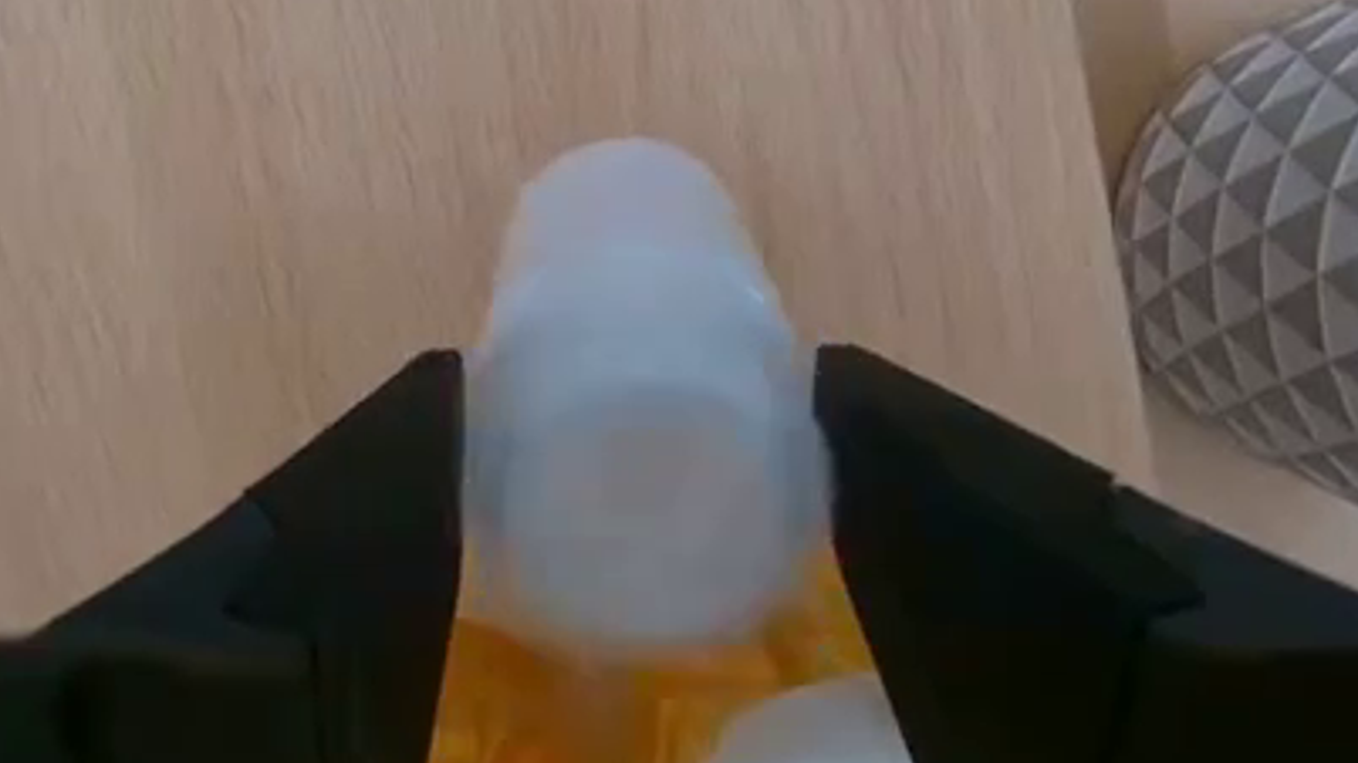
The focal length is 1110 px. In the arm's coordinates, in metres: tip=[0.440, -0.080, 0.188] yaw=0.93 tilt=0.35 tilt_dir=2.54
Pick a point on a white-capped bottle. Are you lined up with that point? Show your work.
White-capped bottle: at (633, 413)
Where the gripper would land: (649, 412)
Offset right in the image ≈ -0.003 m
Offset up in the image ≈ 0.003 m
Image right, in the arm's axes = (cos(yaw), sin(yaw)) = (cos(0.93), sin(0.93)) = (0.598, 0.802)
Image up, in the arm's axes = (-sin(yaw), cos(yaw)) = (-0.802, 0.598)
Move = offset right × image right + offset up × image up = -0.003 × (0.598, 0.802) + 0.003 × (-0.802, 0.598) = (-0.004, -0.001) m
Goal = tip + move = (0.440, -0.080) + (-0.004, -0.001) = (0.436, -0.081) m
Distance to move = √((-0.004)² + (-0.001)²) = 0.004 m
Lined up (within 0.02 m)? 0.004 < 0.02, so yes
